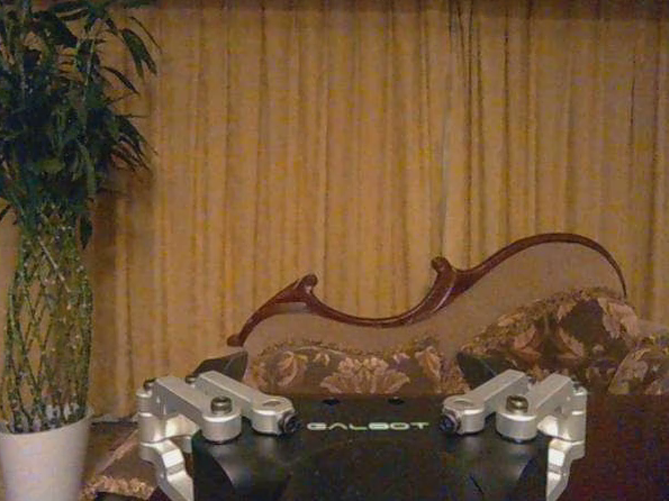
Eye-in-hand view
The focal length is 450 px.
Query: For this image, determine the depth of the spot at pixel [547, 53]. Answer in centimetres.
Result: 242.5cm
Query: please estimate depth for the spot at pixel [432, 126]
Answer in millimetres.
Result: 2387mm
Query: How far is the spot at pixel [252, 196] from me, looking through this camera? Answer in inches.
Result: 93.7in
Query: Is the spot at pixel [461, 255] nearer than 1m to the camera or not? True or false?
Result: false
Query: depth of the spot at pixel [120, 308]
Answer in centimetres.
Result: 235.3cm
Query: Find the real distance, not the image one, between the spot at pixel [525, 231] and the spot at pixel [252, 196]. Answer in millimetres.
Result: 1493mm
